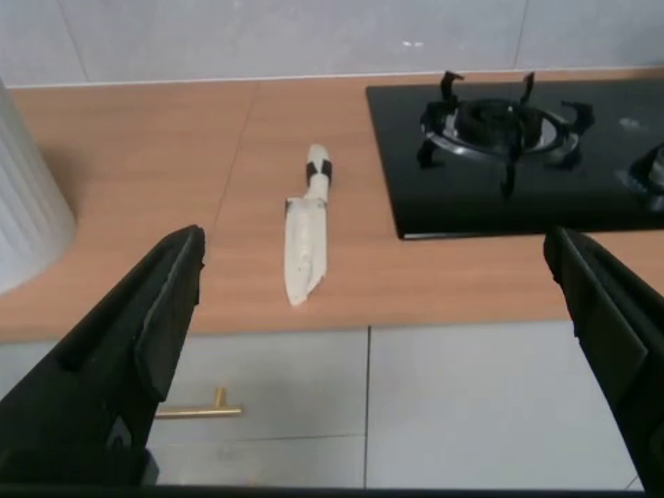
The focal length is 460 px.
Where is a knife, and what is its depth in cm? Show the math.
Pixel: (305, 242)
Edges: (286, 223), (327, 225)
Size in the image = sqrt((327 - 286)^2 + (225 - 223)^2) = 41 px
Actual size ≈ 4.2 cm
Distance from the camera = focal length * actual size / size in the image = 460 * 4.2 / 41 = 47.1 cm
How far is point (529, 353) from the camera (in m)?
0.455
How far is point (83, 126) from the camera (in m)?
0.631
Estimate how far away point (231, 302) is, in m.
0.401
